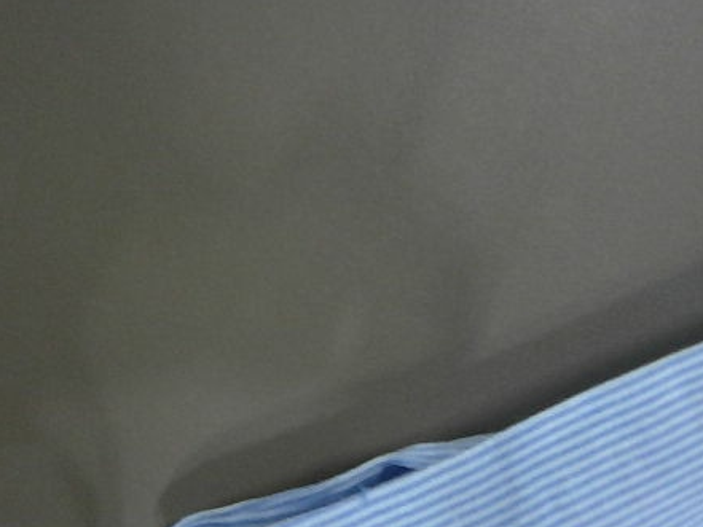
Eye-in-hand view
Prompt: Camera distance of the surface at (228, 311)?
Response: About 0.165 m

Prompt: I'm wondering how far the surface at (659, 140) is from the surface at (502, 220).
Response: About 0.046 m

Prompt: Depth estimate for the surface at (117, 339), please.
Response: About 0.158 m

